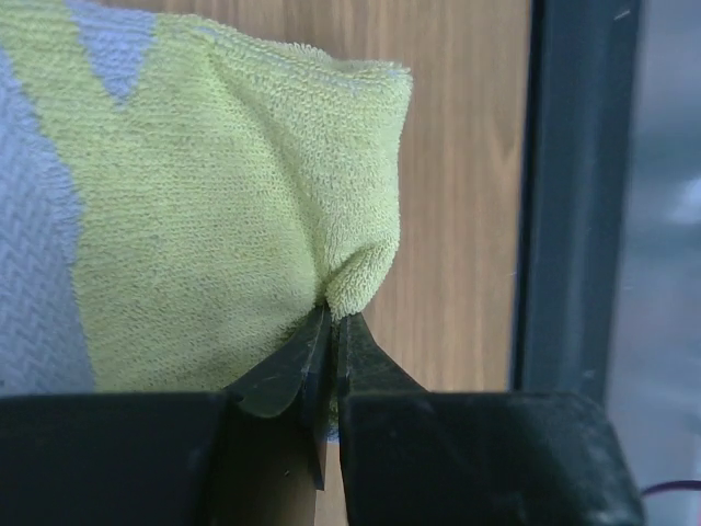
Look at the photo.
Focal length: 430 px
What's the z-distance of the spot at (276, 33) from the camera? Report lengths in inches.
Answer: 5.2 inches.
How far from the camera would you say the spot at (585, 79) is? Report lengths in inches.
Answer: 10.1 inches.
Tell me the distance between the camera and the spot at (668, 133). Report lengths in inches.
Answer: 14.1 inches.
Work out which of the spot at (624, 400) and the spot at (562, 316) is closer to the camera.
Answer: The spot at (562, 316).
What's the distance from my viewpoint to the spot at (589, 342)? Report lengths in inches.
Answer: 12.2 inches.
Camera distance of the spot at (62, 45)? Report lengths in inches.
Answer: 3.4 inches.
